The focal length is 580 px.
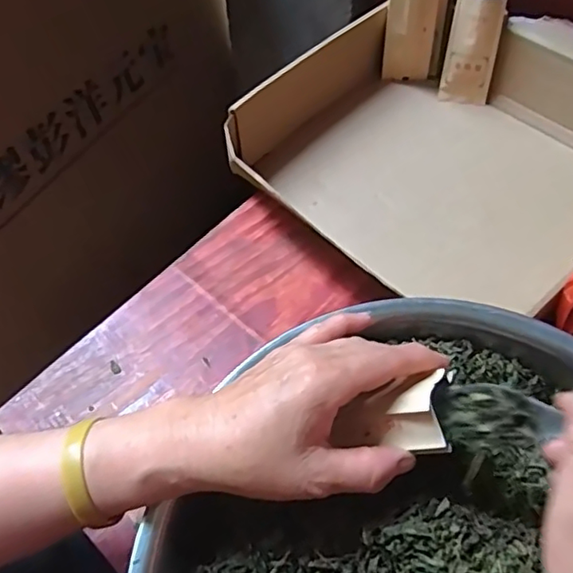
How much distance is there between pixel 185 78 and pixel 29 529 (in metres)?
0.744

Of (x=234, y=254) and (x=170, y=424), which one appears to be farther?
(x=234, y=254)

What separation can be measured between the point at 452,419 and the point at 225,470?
0.403ft

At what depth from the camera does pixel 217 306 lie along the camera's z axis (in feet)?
1.689

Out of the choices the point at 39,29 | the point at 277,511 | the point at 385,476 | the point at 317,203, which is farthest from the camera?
the point at 39,29

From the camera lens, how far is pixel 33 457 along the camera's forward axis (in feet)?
1.074

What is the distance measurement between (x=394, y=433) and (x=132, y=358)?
0.255 metres

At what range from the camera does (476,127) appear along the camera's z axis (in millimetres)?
614

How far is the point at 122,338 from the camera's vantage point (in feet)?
1.623

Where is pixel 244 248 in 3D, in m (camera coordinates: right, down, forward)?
(-0.040, -0.036, 0.545)

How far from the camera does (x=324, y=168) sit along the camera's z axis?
59.0 centimetres

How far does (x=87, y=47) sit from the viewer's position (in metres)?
0.759

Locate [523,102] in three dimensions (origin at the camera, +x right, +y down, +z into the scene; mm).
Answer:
(254, -197, 605)

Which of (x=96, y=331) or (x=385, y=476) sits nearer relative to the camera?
(x=385, y=476)

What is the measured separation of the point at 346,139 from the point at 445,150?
0.350ft

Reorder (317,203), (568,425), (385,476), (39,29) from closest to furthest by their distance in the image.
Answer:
(568,425) < (385,476) < (317,203) < (39,29)

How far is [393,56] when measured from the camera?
623 millimetres

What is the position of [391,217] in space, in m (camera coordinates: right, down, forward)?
(0.106, -0.070, 0.575)

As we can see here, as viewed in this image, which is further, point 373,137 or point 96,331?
point 373,137

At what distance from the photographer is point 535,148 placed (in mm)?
594

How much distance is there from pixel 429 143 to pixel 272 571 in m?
0.450

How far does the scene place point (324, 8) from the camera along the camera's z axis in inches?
29.98

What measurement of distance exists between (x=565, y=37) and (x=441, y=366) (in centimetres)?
42.6
